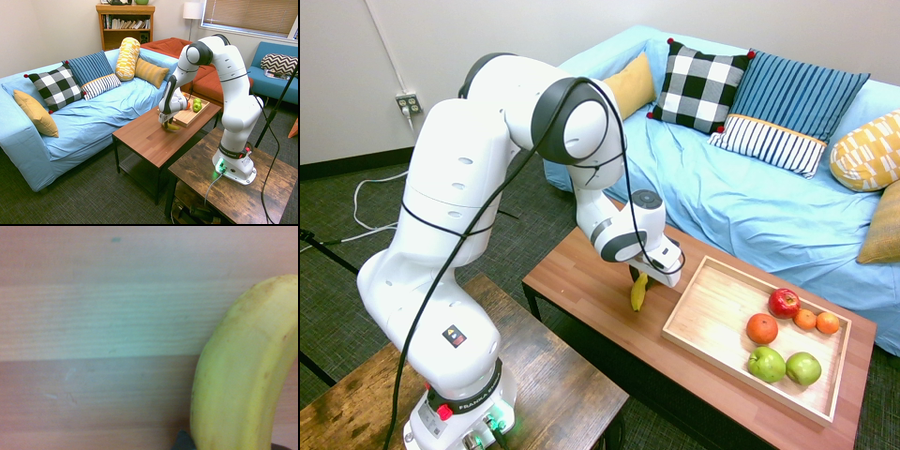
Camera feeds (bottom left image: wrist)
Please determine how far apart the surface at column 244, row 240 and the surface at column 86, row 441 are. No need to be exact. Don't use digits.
Thirteen centimetres.
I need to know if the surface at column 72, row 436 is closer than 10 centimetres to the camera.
No.
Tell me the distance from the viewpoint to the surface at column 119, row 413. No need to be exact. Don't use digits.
Fifteen centimetres.
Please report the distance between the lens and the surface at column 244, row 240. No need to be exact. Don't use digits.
Fifteen centimetres.
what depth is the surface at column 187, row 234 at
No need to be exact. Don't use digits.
Fourteen centimetres.
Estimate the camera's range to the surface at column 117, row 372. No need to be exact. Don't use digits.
Fifteen centimetres.
